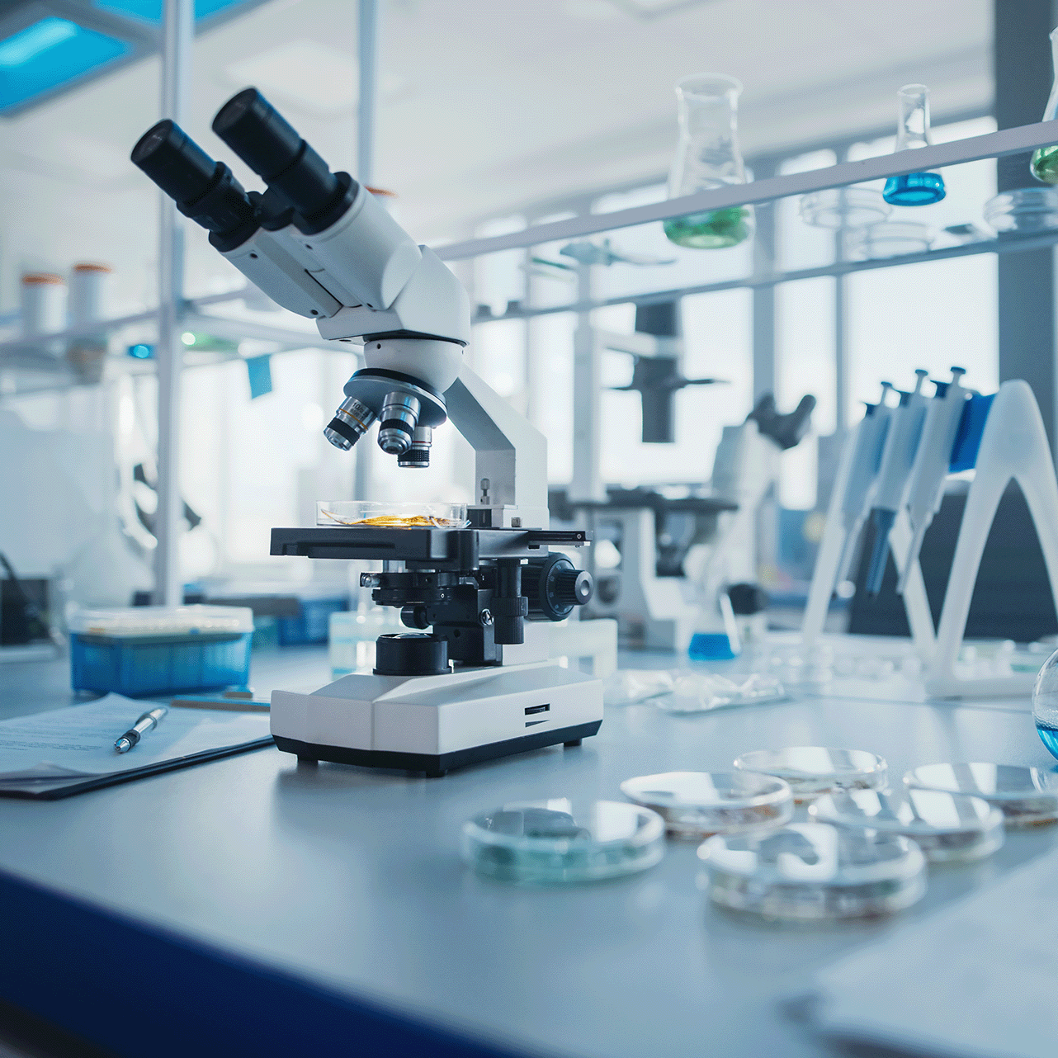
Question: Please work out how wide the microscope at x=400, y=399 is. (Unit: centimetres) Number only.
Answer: 15

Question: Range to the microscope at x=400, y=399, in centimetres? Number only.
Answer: 71

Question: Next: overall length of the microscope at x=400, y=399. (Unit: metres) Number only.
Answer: 0.40

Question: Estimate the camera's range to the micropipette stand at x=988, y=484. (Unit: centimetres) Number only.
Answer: 90

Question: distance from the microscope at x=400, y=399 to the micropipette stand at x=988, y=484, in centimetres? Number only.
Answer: 43

